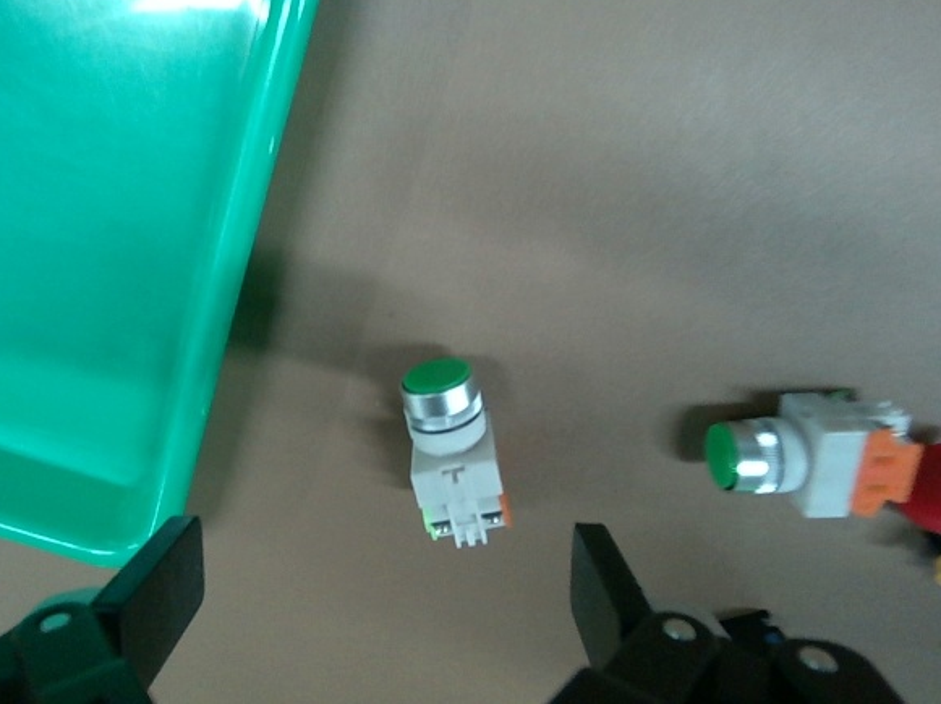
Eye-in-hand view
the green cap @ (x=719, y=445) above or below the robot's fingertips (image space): above
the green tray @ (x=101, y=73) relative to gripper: left: 0.096 m; up: 0.139 m; forward: 0.050 m
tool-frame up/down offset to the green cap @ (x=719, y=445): up: 0.010 m
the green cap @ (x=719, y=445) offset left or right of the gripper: right: 0.120 m
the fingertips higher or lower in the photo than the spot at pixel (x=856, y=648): higher
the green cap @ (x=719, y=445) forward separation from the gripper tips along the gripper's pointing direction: 0.072 m
